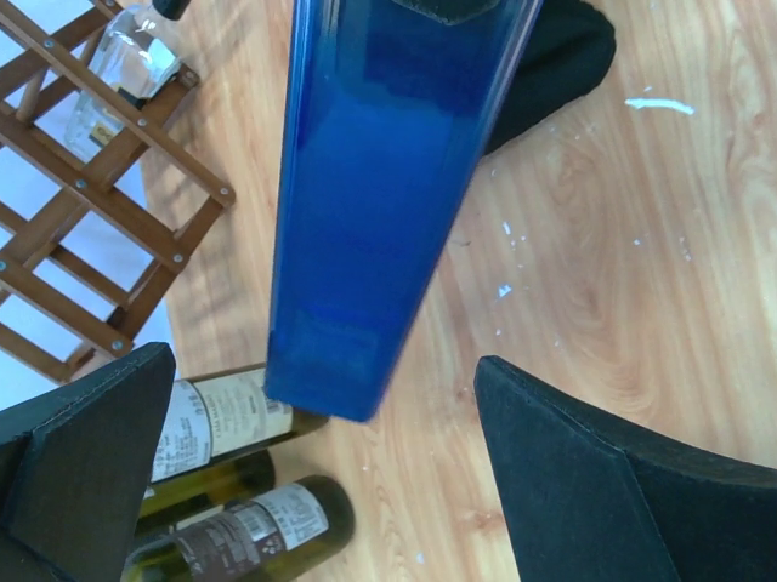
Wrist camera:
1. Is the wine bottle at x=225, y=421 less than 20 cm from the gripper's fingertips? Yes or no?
No.
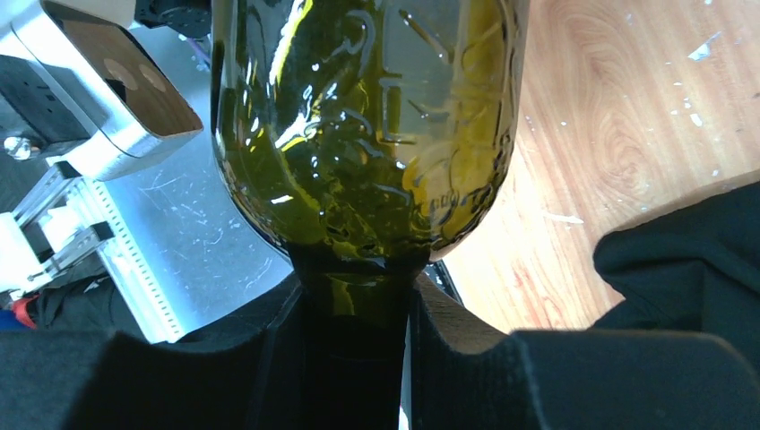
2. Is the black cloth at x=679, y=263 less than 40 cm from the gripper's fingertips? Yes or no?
Yes.
